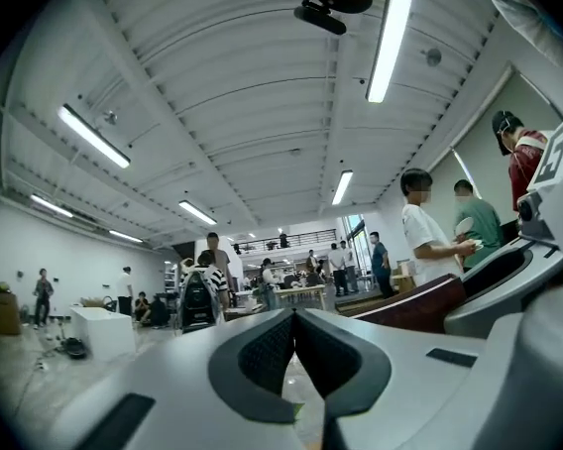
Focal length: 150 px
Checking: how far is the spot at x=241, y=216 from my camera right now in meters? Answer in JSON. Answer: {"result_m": 4.26}
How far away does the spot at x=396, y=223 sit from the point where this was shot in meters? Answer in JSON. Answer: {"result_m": 3.37}
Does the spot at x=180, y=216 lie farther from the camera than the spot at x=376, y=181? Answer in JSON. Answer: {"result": true}
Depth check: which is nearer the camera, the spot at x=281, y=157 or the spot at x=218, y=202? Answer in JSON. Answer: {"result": "spot at x=281, y=157"}
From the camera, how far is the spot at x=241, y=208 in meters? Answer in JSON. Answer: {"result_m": 3.60}
